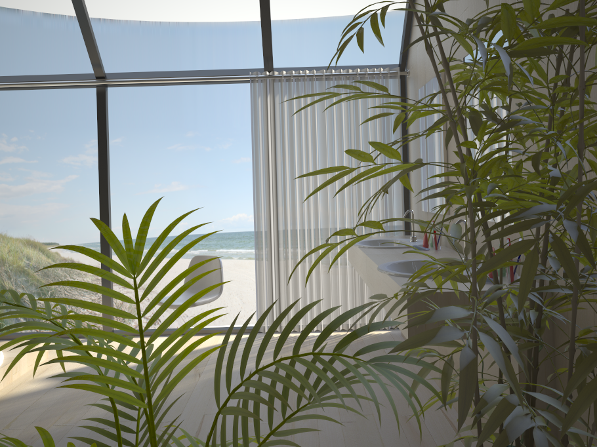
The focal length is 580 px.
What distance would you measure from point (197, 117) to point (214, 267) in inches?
433

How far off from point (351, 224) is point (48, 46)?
11803 millimetres

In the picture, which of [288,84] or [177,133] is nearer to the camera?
[288,84]

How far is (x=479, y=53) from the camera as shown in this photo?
2.84 metres

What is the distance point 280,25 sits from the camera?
1469 cm

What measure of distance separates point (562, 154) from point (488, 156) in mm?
127

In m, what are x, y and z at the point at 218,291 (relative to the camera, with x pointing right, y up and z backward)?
(-0.59, -0.50, -4.31)

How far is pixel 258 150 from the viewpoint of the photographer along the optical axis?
4569 millimetres

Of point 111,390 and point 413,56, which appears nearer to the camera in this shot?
point 111,390

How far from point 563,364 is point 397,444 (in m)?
0.92

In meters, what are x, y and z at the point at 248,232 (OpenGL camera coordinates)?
(-1.30, -0.22, -15.04)

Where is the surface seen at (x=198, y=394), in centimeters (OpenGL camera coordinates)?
(-58, -98, -340)

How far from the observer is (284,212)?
15.3 ft

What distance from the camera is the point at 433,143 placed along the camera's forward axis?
147 inches

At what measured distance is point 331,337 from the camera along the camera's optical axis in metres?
4.59

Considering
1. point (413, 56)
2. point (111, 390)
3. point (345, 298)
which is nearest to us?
point (111, 390)

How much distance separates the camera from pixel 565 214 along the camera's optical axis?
2.21 ft

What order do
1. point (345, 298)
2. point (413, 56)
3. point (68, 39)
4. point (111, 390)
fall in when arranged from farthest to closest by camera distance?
point (68, 39) → point (345, 298) → point (413, 56) → point (111, 390)

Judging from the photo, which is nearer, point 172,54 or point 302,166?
point 302,166

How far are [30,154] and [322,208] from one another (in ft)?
36.3

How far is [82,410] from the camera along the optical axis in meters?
3.19

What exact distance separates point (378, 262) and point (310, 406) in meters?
2.02

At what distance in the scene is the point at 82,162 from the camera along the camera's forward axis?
14080 mm
